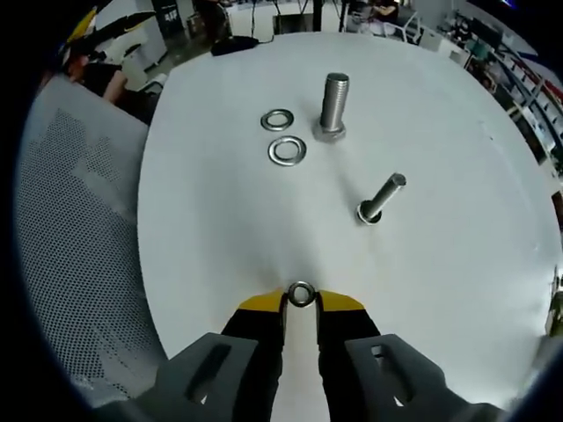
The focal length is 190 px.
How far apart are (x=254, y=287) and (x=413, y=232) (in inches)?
5.46

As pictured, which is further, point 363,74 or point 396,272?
point 363,74

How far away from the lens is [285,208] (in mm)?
148

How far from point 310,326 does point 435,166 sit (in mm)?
208

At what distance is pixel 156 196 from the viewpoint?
0.518ft

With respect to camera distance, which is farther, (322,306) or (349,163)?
(349,163)

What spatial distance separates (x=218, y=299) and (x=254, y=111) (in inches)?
7.85

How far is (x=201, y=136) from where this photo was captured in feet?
0.60

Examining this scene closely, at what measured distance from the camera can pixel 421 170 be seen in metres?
0.16

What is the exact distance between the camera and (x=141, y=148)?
19.3 centimetres

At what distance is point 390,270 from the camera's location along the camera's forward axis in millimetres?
127

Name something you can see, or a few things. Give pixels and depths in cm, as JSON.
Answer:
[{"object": "white bench", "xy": [220, 229], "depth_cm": 14.4}, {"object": "small washer", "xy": [301, 294], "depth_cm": 12.4}, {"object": "thicker bolt", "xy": [333, 105], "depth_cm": 13.6}, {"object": "slim threaded stud", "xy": [380, 199], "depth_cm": 10.6}]

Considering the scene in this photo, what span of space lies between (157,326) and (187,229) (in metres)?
0.10

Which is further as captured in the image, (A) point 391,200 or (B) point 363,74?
(B) point 363,74

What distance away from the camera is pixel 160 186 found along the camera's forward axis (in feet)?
0.53

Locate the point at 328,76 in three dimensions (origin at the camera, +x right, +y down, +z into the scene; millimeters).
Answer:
(27, -103, 115)

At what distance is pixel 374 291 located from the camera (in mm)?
122

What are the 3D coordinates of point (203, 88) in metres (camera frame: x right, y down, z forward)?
(-0.146, -0.199, 0.229)
